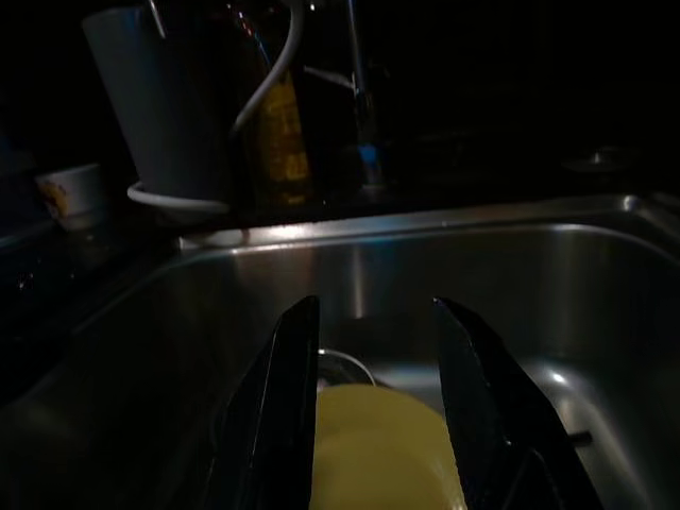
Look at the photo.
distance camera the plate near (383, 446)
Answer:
approx. 367mm
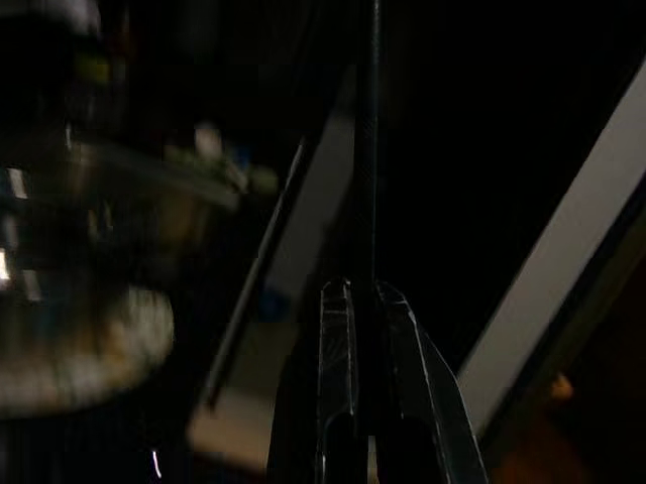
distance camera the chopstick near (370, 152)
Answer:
approx. 93mm
